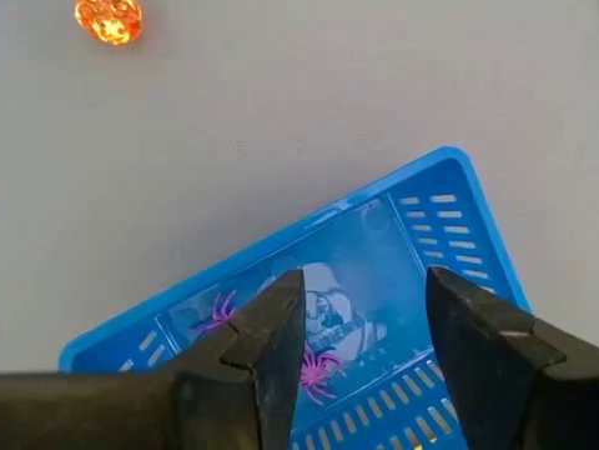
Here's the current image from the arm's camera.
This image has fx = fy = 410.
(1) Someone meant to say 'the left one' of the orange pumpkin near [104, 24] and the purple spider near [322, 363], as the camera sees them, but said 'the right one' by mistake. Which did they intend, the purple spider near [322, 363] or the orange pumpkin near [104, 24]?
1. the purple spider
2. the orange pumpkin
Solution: 2
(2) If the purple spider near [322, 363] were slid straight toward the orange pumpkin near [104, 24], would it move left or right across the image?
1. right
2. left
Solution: 2
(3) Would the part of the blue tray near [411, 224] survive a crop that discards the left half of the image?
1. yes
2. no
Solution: 1
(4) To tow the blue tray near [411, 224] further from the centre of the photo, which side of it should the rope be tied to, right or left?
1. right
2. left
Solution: 1
